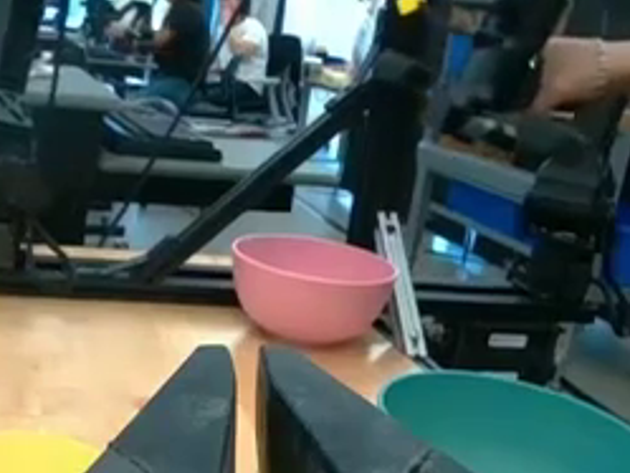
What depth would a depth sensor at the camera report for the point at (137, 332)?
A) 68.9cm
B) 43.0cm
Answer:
A
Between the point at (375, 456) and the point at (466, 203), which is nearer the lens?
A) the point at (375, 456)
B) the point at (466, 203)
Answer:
A
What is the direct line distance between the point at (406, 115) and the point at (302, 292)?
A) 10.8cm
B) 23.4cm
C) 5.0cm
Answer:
B
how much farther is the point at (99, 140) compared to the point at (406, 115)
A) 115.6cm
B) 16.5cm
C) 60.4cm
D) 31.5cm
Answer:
B
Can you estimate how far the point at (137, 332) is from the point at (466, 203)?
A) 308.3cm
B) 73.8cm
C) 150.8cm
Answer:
C
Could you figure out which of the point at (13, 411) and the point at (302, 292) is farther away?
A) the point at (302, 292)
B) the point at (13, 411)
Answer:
A
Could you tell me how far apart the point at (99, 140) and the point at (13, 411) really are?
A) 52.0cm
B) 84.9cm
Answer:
A
